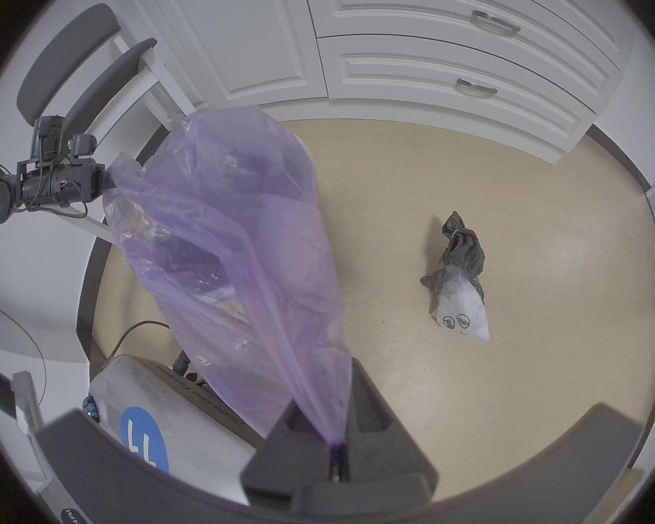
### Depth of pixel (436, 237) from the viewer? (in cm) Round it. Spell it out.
thirty-six centimetres

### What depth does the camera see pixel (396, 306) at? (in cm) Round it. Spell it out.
thirty-four centimetres

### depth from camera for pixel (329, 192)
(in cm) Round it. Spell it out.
forty-four centimetres

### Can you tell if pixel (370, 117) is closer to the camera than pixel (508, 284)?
no

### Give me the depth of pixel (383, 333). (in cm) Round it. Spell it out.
thirty-three centimetres

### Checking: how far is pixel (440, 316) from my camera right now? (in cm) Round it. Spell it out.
twenty-nine centimetres

